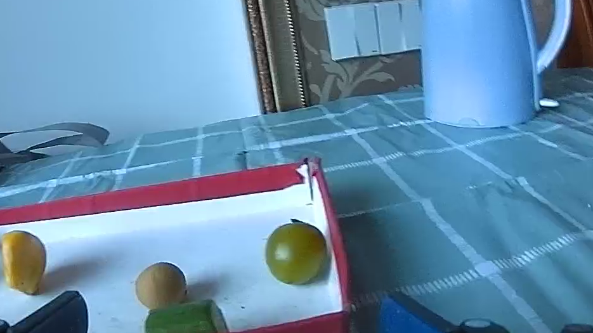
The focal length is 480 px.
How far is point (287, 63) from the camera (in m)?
0.75
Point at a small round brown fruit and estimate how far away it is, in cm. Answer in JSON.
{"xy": [160, 285], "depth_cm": 25.9}
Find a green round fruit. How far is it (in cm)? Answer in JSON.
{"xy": [294, 251], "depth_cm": 25.7}
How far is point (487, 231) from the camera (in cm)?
28.1
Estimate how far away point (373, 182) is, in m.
0.40
